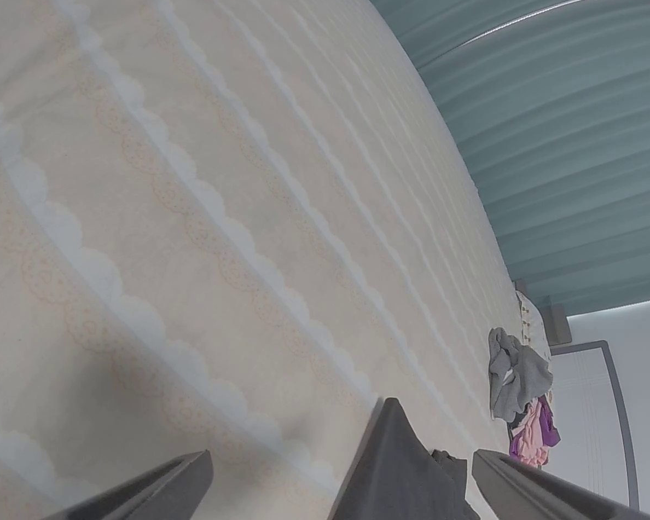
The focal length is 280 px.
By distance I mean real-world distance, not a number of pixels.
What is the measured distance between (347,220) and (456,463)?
0.327 metres

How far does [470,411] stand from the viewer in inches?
14.66

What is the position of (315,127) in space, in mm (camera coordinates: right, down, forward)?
(-10, -134, 283)

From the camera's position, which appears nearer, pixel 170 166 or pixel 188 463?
pixel 188 463

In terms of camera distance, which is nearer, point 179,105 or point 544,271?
point 179,105

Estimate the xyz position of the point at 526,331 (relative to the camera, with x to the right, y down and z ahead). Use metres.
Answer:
(0.922, 0.291, 1.092)

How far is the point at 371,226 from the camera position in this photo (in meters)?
0.298

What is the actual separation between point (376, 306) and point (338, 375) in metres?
0.085

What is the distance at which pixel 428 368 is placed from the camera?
0.990 ft

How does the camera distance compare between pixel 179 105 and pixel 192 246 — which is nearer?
pixel 192 246

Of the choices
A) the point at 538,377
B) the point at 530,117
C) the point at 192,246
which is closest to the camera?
the point at 192,246

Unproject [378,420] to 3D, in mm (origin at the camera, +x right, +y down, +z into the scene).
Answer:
(43, 128, 203)

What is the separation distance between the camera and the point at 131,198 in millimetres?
132

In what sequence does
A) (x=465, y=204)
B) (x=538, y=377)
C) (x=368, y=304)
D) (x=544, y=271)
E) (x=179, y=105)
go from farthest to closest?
1. (x=544, y=271)
2. (x=465, y=204)
3. (x=538, y=377)
4. (x=368, y=304)
5. (x=179, y=105)

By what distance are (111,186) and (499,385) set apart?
2.092 ft

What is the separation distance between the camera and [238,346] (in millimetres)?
148

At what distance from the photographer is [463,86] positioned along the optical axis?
1226 mm

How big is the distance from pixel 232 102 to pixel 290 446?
0.245 m

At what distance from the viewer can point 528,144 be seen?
1199mm

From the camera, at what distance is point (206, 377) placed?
0.421 feet

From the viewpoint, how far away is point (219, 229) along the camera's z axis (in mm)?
165

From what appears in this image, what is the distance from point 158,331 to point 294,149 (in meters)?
0.184

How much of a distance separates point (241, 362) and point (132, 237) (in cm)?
8.5
